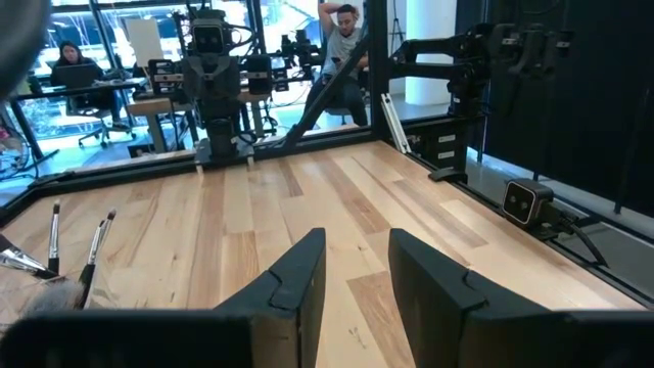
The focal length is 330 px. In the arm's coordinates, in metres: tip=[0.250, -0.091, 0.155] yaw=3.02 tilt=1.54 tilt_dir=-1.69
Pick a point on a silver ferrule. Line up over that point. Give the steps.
Silver ferrule: at (53, 248)
Going straight down, the gripper lands: below the image
Offset right in the image ≈ -0.292 m
Offset up in the image ≈ 0.177 m
Image right, in the arm's axes = (cos(yaw), sin(yaw)) = (cos(3.02), sin(3.02)) = (-0.993, 0.121)
Image up, in the arm's axes = (-sin(yaw), cos(yaw)) = (-0.121, -0.993)
Move = offset right × image right + offset up × image up = -0.292 × (-0.993, 0.121) + 0.177 × (-0.121, -0.993) = (0.269, -0.211) m
Goal = tip + move = (0.250, -0.091) + (0.269, -0.211) = (0.519, -0.302) m
Distance to move = √(0.269² + (-0.211)²) = 0.342 m
Lined up already (within 0.02 m)? 0.342 ≥ 0.02, so no
